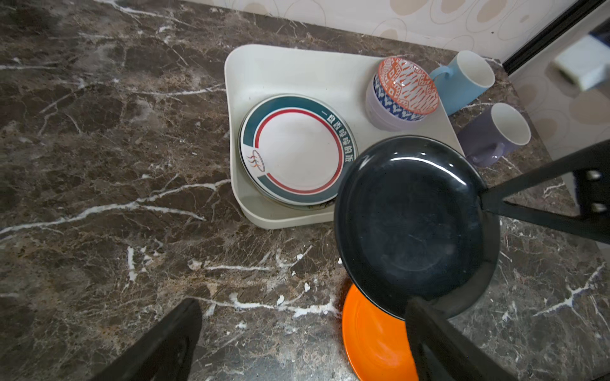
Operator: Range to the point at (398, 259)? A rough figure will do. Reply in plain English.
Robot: I'd say 19 centimetres.
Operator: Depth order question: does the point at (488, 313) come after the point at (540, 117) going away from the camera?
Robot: no
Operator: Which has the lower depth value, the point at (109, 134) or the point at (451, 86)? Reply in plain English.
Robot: Going with the point at (109, 134).
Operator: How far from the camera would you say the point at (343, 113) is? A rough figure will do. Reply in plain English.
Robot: Around 42 centimetres.
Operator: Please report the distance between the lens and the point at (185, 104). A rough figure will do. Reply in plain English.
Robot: The depth is 35 centimetres.
